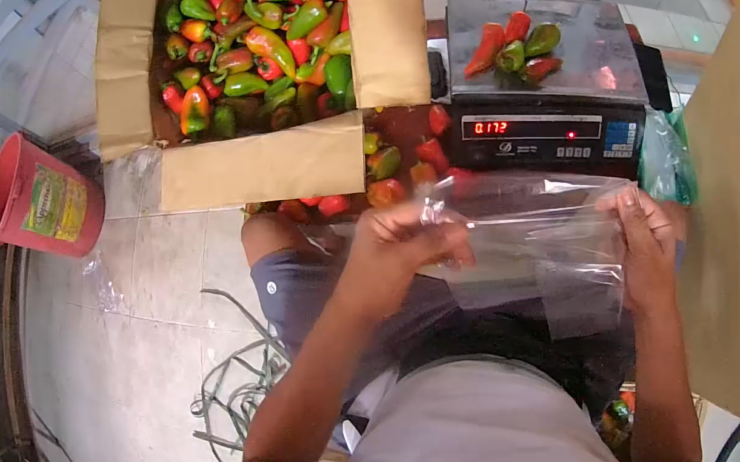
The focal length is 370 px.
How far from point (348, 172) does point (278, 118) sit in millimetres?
155

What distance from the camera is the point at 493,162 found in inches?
22.96

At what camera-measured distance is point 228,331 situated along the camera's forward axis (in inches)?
45.08

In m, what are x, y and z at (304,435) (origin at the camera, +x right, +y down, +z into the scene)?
(-0.073, 0.213, 0.344)

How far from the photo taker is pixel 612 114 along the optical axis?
1.648 ft

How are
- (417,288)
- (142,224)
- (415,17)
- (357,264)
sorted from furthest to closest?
(142,224) > (417,288) > (415,17) > (357,264)

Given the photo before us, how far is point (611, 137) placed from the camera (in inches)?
20.54

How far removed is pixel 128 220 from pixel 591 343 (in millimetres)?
1678

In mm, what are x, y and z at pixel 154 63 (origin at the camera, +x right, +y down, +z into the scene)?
(-350, -254, 475)

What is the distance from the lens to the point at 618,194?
27.5 centimetres

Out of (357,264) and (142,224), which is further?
(142,224)

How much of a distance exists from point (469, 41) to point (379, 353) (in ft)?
1.655

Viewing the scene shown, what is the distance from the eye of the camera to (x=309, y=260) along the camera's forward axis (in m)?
0.562

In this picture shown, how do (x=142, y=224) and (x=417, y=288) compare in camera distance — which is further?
(x=142, y=224)

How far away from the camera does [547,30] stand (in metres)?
0.481

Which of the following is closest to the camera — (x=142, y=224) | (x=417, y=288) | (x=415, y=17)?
(x=415, y=17)

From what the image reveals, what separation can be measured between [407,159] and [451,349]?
0.321m

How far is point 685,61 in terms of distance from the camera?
2.874ft

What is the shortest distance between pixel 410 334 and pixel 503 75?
0.411 meters

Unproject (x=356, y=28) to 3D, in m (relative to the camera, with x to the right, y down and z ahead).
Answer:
(-0.020, -0.223, 0.370)

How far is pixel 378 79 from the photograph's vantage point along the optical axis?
1.253ft

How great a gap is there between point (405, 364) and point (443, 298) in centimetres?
10.8
